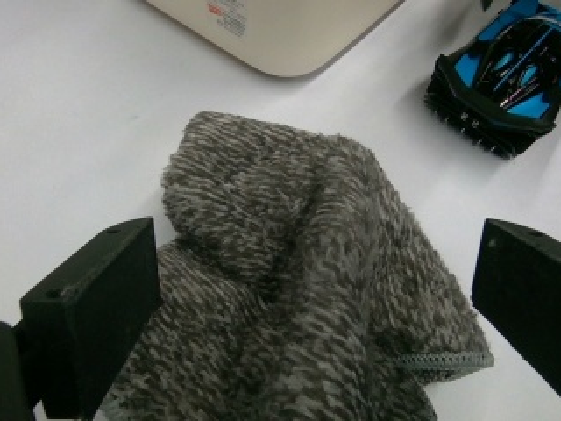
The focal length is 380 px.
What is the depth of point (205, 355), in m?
0.119
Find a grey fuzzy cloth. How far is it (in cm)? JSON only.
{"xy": [314, 320], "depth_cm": 8.8}
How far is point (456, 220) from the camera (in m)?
0.195
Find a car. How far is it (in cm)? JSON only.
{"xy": [502, 83], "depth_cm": 20.5}
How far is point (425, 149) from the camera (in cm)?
21.5
